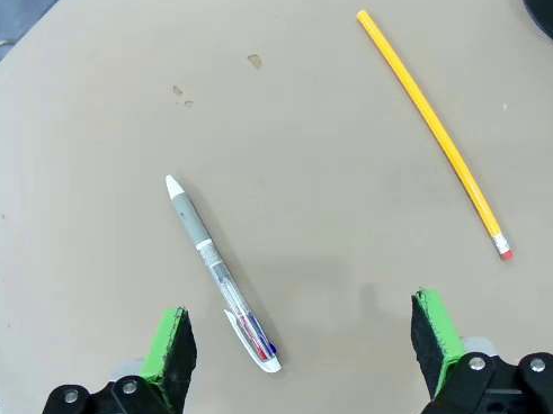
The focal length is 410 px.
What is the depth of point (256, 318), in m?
0.25
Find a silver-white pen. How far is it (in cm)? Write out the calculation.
Location: (219, 272)
Edges: (165, 182), (273, 373)
Apparent span = √((273 − 165)² + (373 − 182)²) = 219 px
True span ≈ 14.1 cm
Distance from the camera = focal length × true span ÷ apparent span = 410 × 14.1 ÷ 219 = 26.4 cm
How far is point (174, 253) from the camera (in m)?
0.26
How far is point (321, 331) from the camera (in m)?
0.24
